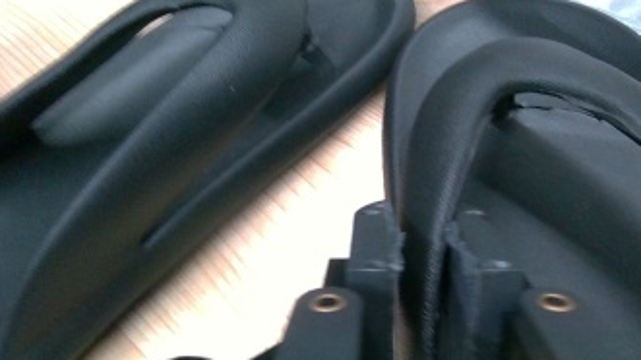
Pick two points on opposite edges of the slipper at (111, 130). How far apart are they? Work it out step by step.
Actual size ≈ 8.5 cm
Edges: (53, 66), (206, 235)
Apparent size = sqrt((206 - 53)^2 + (235 - 66)^2) = 228 px
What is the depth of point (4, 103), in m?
0.156
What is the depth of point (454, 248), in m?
0.084
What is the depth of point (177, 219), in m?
0.150
